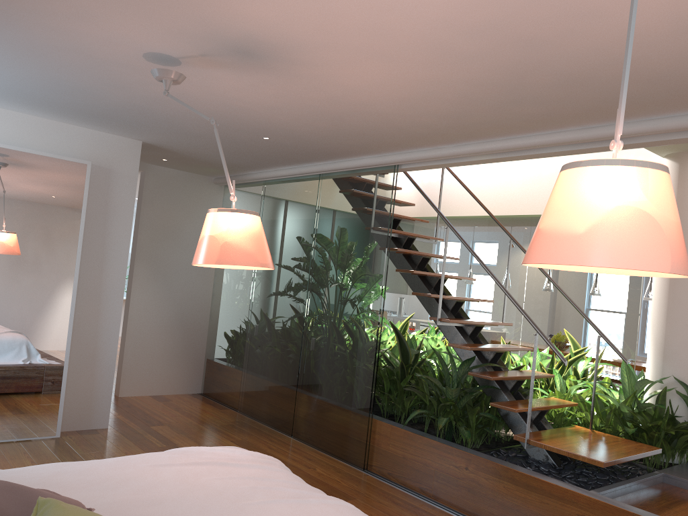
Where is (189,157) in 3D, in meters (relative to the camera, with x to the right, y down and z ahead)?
(-1.41, -0.91, 5.42)

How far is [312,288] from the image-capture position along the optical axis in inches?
200

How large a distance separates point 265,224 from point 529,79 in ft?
11.6

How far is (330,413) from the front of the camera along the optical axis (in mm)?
4738

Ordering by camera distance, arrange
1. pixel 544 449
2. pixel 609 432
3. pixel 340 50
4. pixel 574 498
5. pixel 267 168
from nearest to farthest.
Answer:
pixel 340 50
pixel 574 498
pixel 544 449
pixel 609 432
pixel 267 168

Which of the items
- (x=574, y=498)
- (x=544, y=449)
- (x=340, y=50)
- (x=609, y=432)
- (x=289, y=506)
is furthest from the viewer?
(x=609, y=432)

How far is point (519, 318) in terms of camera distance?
634 cm

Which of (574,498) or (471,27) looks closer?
(471,27)

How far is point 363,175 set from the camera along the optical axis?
4.73m

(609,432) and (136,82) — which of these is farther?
(609,432)

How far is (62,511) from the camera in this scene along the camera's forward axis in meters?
1.45

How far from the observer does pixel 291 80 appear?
2.97m

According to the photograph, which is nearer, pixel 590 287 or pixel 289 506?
pixel 289 506

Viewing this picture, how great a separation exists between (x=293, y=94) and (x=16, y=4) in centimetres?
132

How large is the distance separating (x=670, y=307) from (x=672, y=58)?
259 cm

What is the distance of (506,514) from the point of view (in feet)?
11.6

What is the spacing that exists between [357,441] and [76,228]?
2.65 metres

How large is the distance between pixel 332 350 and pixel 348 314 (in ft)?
1.13

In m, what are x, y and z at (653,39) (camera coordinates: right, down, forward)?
(1.09, -0.77, 2.11)

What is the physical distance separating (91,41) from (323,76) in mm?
1066

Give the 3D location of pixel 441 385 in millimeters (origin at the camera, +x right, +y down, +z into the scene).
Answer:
(658, 863, 4041)

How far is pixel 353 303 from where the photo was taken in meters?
4.67

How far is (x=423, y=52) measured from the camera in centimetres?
244
